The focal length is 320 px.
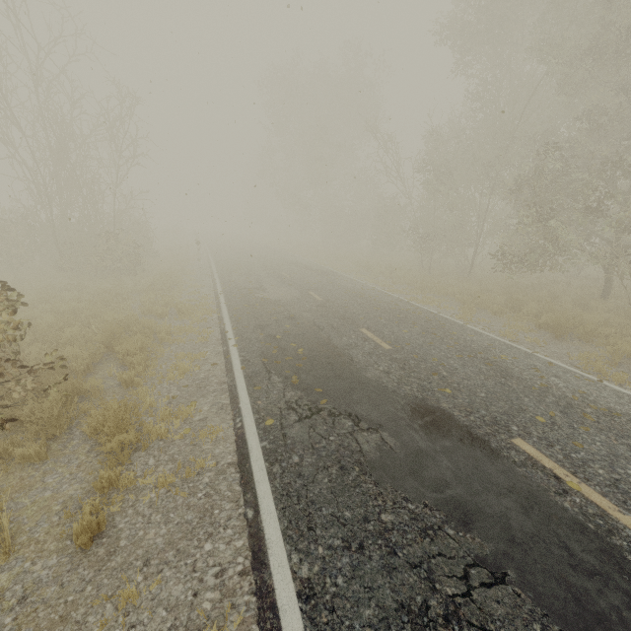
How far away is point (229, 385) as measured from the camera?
20.9 feet

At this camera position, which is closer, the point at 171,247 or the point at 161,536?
the point at 161,536

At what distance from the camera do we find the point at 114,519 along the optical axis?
3.60 metres

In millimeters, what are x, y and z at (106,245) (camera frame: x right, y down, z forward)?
(-10782, -3645, 16312)

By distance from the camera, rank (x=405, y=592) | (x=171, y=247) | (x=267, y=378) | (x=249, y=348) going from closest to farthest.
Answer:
(x=405, y=592) → (x=267, y=378) → (x=249, y=348) → (x=171, y=247)

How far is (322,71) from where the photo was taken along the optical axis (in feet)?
99.1

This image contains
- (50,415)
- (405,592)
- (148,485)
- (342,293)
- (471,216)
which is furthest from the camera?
(471,216)

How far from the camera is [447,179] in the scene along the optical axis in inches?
774

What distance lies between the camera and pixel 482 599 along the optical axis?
2.69 m

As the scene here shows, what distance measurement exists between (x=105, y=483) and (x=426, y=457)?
413cm

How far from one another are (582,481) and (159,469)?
17.8 ft

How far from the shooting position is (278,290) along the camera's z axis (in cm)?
1379

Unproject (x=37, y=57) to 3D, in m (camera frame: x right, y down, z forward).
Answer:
(-12.97, -12.05, 14.74)

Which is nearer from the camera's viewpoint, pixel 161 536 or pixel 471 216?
pixel 161 536

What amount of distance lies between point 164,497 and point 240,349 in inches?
165

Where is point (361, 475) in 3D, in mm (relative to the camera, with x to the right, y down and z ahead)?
(579, 2024, 3986)

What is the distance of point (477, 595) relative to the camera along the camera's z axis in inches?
107

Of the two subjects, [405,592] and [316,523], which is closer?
[405,592]

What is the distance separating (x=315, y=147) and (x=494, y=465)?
94.8 feet

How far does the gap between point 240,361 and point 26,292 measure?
11.8 meters

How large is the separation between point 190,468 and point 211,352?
3985 mm

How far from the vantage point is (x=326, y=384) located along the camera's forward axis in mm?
6141
